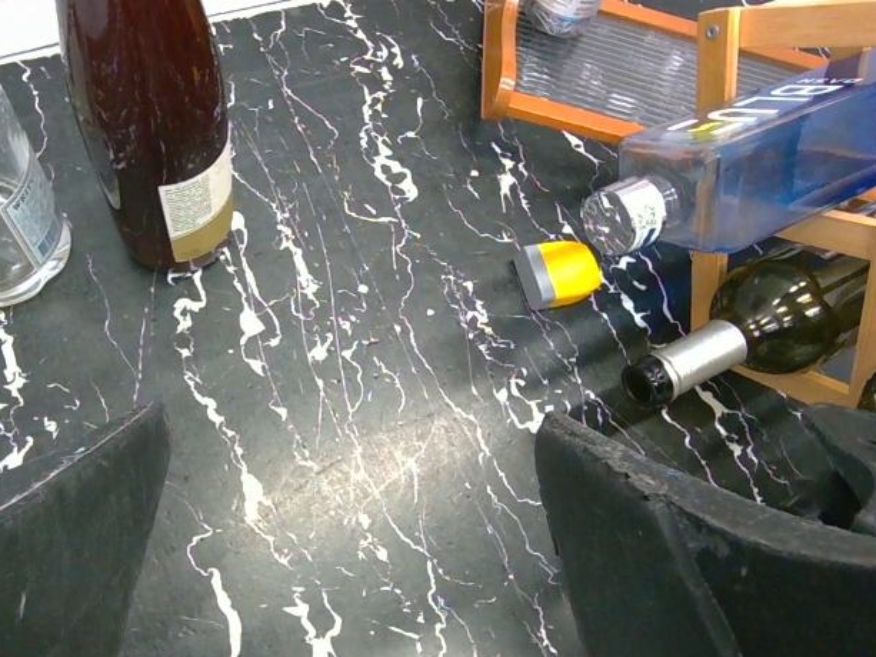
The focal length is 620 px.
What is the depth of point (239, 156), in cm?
44.7
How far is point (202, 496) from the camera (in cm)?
36.1
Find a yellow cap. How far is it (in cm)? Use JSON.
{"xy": [559, 272], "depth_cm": 42.6}
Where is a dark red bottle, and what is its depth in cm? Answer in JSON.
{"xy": [149, 129], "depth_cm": 28.1}
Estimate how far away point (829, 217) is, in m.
0.331
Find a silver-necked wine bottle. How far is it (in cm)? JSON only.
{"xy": [706, 350], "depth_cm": 34.2}
